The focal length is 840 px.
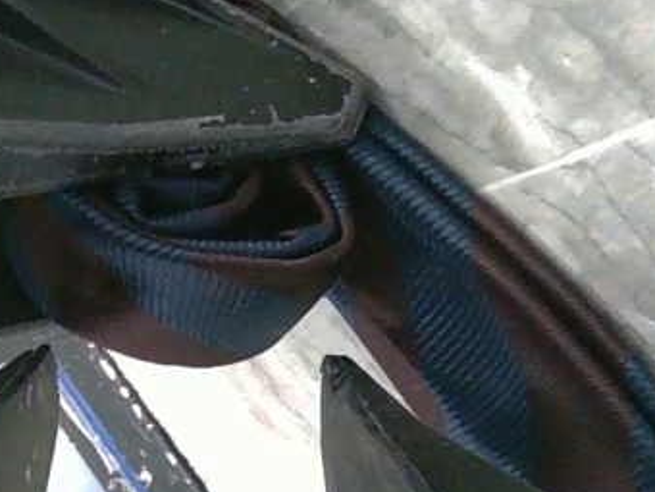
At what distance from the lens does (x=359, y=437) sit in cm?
10.3

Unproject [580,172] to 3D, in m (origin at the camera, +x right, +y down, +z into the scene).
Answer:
(0.034, -0.010, 0.120)

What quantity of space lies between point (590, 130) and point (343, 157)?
0.138ft

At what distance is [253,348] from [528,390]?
1.79 inches

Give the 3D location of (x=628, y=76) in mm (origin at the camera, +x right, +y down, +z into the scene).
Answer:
(37, -21, 109)

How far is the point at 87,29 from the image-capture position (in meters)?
0.126

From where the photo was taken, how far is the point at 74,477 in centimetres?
45.0

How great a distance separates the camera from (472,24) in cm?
12.2

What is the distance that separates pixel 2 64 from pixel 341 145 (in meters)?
0.055

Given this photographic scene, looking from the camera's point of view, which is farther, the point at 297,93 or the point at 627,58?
the point at 297,93

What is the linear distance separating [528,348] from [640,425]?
19 millimetres

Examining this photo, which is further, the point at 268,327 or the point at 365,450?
the point at 268,327

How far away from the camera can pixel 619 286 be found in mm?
125

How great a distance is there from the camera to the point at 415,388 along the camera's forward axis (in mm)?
163

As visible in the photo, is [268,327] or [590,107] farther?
[268,327]

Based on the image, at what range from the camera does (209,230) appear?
0.131 m

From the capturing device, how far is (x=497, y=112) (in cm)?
12.6

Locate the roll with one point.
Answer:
(195, 251)
